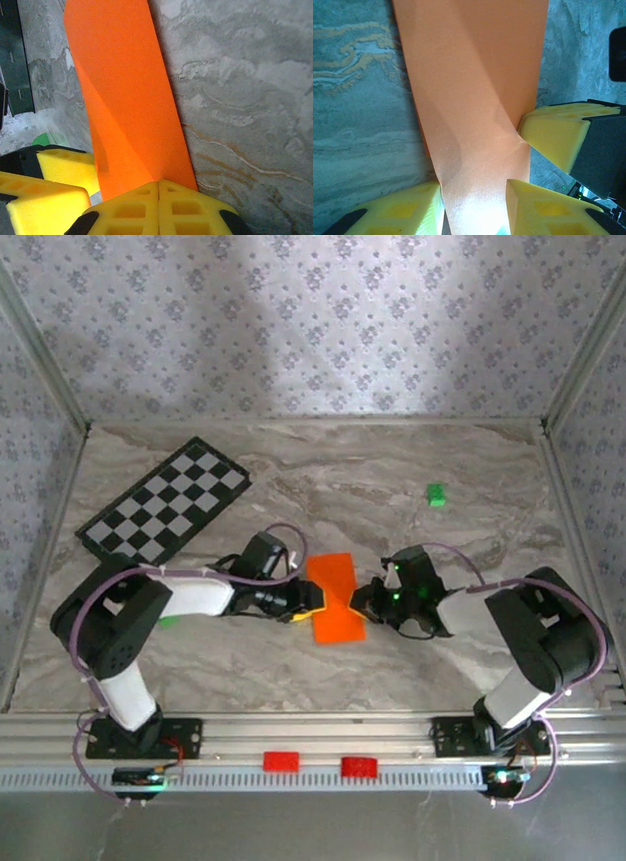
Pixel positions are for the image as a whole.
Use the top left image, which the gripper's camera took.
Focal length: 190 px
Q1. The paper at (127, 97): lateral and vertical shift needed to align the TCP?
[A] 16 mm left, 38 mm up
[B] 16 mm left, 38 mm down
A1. A

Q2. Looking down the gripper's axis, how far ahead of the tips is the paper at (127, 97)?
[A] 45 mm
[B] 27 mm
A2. B

